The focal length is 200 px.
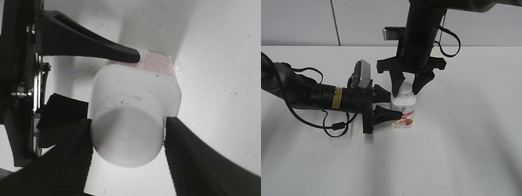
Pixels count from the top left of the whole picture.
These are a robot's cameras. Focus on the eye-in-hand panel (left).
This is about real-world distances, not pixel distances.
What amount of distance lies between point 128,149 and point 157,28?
4.97 inches

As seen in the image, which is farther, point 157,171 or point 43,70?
point 157,171

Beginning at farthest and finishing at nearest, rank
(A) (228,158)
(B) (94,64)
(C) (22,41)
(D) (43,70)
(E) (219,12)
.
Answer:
(A) (228,158) > (B) (94,64) > (E) (219,12) > (D) (43,70) > (C) (22,41)

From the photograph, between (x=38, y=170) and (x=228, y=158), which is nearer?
(x=38, y=170)

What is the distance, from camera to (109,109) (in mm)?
100

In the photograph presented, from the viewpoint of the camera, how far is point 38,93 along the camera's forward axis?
150 mm

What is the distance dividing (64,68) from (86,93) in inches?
1.39

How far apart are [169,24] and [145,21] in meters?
0.022

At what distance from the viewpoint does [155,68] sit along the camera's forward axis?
130mm

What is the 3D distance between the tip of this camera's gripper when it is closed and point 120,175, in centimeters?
20.0

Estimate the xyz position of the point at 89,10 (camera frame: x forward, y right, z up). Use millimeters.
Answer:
(190, -40, 76)

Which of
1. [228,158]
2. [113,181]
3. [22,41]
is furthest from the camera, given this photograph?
[113,181]

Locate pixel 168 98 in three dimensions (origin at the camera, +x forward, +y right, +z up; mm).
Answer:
(119, 22, -5)

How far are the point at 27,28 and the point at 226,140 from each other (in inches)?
9.17

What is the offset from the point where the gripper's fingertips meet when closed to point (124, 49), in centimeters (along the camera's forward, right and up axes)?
(2.4, -0.4, 5.5)

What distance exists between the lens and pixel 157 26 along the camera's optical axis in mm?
188

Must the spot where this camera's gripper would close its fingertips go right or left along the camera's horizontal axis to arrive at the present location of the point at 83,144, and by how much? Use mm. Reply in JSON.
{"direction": "left", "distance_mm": 22}

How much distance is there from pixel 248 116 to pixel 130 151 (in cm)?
17.1

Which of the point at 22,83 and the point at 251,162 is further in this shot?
the point at 251,162

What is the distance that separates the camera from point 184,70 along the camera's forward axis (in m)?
0.205

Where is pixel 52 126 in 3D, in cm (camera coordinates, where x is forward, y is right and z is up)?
(14.7, -5.7, -2.6)

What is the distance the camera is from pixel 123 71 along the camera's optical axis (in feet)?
0.396

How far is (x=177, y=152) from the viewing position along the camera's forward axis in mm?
98

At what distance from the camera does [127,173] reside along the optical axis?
0.951 ft

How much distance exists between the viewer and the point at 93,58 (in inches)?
8.15

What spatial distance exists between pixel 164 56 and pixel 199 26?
4.1cm

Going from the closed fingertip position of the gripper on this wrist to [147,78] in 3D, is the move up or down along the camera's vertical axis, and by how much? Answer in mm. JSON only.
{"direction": "up", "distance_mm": 32}
